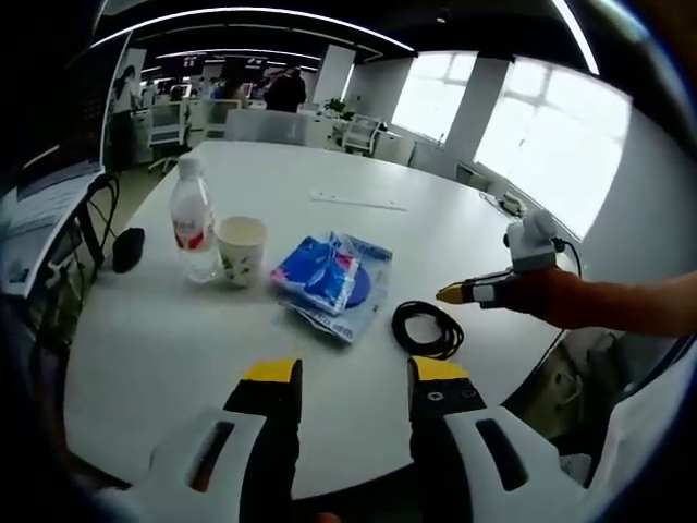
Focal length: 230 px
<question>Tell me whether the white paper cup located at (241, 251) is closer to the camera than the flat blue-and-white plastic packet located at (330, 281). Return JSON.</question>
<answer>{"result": true}</answer>
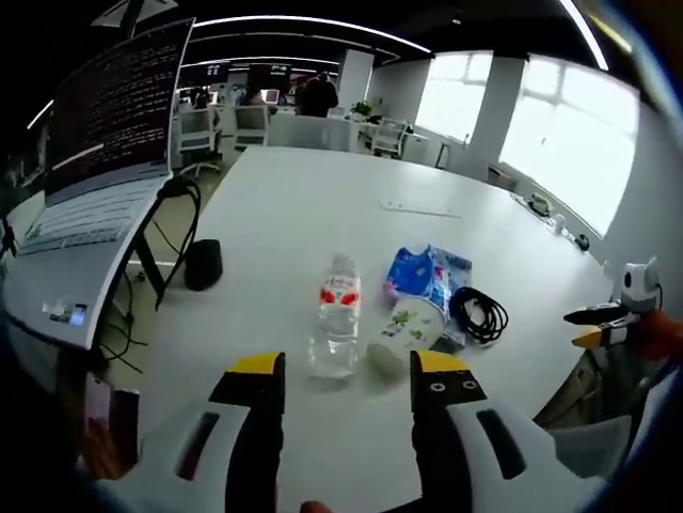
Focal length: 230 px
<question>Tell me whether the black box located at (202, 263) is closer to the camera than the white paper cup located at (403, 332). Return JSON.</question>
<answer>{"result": false}</answer>
